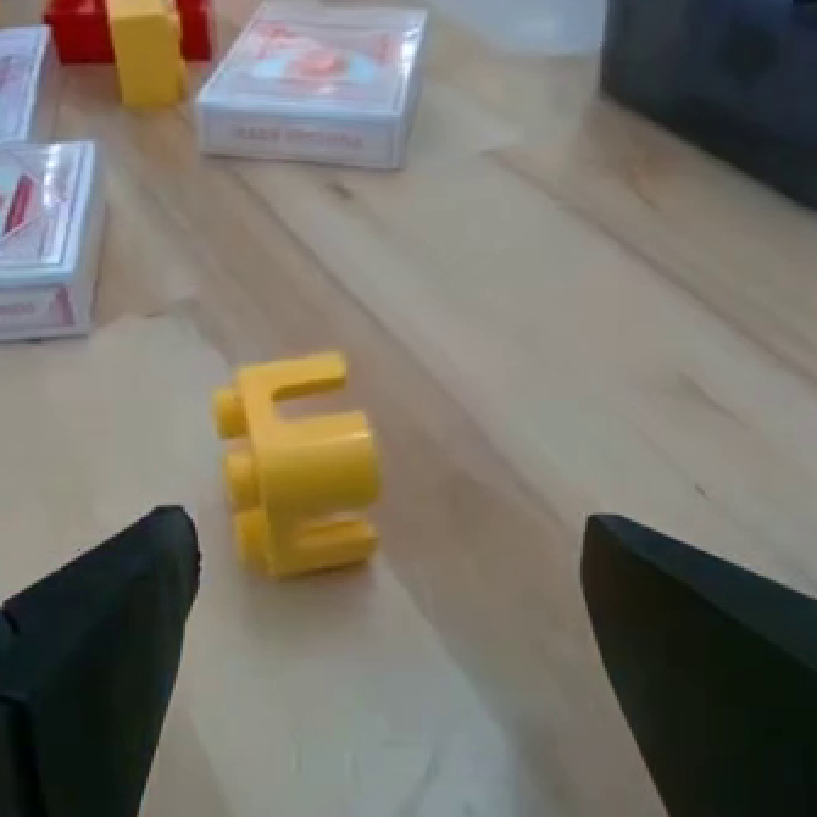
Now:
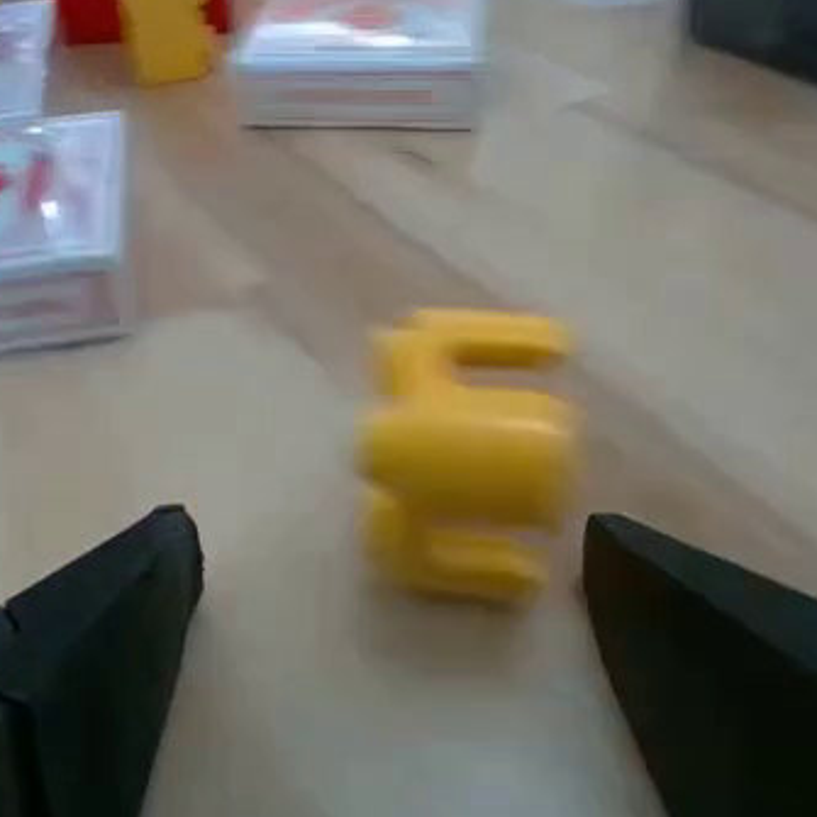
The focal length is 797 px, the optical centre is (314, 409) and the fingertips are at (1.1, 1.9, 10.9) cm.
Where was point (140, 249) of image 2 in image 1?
[100, 260]
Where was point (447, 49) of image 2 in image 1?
[378, 101]
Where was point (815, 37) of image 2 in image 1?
[697, 105]
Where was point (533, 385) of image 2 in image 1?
[356, 404]
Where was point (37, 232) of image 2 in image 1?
[14, 250]
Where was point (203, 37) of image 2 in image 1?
[179, 68]
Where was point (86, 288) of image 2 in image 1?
[51, 297]
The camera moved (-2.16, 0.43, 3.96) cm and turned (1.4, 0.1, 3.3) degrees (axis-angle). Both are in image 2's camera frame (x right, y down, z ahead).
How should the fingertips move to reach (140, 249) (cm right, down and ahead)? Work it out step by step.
In image 1: (100, 260)
Lens distortion: small
Without the rotation = (100, 260) rotated by (-1.4, -0.1, -3.3) degrees = (92, 293)
Disparity in x = 92 - 140 = -48 px
Pixels from centre = 92 - 314 = -222 px
Depth = (focal length * move right - pixels from centre * move ahead) / disparity = (797 * (-2.16) - (-222) * 3.96) / (-48) = (-1721.52 - (-879.12)) / (-48) = -842.4 / (-48) = 17.6 cm
Right of the camera = (x - centre x) * depth / focal length = (140 - 314) * 17.6 / 797 = -3.8 cm
Down from the camera = (y - centre y) * depth / focal length = (249 - 409) * 17.6 / 797 = -3.5 cm
From the fingertips = (right, down, depth) - fingertips = (-3.8, -3.5, 17.6) - (1.1, 1.9, 10.9) = (-4.9, -5.4, 6.7) cm
Between the fingers? no
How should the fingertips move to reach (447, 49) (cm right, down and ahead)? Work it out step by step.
In image 1: (378, 101)
Lens distortion: small
Without the rotation = (378, 101) rotated by (-1.4, -0.1, -3.3) degrees = (359, 120)
Disparity in x = 359 - 447 = -88 px
Pixels from centre = 359 - 314 = 45 px
Depth = (focal length * move right - pixels from centre * move ahead) / disparity = (797 * (-2.16) - 45 * 3.96) / (-88) = (-1721.52 - 178.2) / (-88) = -1899.72 / (-88) = 21.6 cm
Right of the camera = (x - centre x) * depth / focal length = (447 - 314) * 21.6 / 797 = 3.6 cm
Down from the camera = (y - centre y) * depth / focal length = (49 - 409) * 21.6 / 797 = -9.8 cm
From the fingertips = (right, down, depth) - fingertips = (3.6, -9.8, 21.6) - (1.1, 1.9, 10.9) = (2.5, -11.7, 10.7) cm
Between the fingers? no
